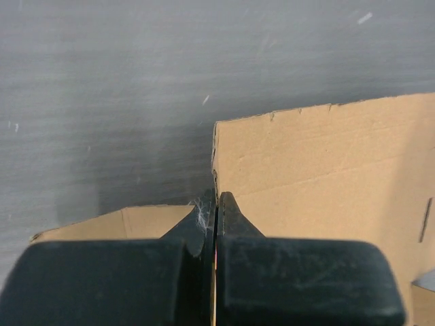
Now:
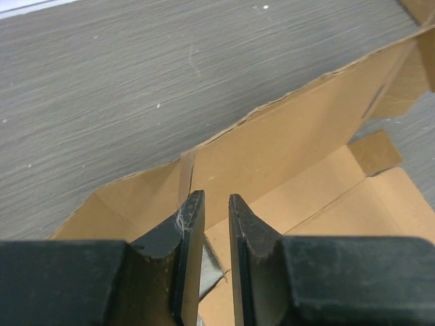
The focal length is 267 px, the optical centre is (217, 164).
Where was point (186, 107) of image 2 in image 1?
[240, 113]
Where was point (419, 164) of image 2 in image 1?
out of view
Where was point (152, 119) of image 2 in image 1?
[194, 114]
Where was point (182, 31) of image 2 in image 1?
[264, 11]
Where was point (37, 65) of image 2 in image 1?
out of view
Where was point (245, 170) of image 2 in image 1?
hidden
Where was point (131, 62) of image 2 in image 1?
[189, 29]
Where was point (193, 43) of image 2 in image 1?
[272, 32]
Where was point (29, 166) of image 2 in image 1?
[15, 125]
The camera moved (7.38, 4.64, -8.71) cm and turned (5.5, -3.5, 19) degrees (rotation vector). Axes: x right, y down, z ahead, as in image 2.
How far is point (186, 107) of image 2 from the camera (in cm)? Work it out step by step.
Same point in image 1: (240, 113)
Lens distortion: small
With the camera's turn undone = (240, 113) rotated by (-5.5, 3.5, -19) degrees = (242, 131)
Disparity in x = 242 - 186 = 56 px
Pixels from centre = 242 - 217 = 25 px
Depth = (focal length × move right - pixels from centre × move ahead) / disparity = (267 × 7.38 - 25 × (-8.71)) / 56 = (1970.46 - (-217.75)) / 56 = 2188.21 / 56 = 39.1 cm
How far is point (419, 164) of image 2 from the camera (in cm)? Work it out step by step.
Same point in image 1: out of view, so can't triangulate
Estimated depth ≈ 42.4 cm
